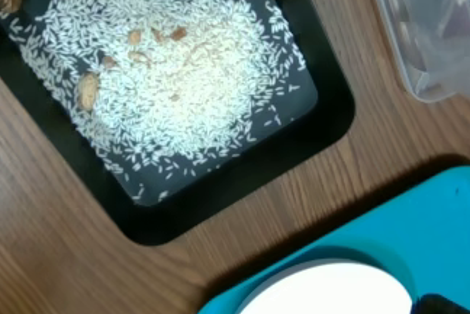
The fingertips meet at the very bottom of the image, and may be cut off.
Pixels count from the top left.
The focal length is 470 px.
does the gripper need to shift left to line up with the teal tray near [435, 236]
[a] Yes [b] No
b
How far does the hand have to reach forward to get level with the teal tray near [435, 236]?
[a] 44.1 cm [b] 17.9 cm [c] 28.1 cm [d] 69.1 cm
c
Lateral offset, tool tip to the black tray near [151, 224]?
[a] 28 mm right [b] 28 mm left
b
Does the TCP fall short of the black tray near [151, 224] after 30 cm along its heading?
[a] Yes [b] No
b
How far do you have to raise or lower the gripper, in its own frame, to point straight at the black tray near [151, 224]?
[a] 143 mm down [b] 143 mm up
a
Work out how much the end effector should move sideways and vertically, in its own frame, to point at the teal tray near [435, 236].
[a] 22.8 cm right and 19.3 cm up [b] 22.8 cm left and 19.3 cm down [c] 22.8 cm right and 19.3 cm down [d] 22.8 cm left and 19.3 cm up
c
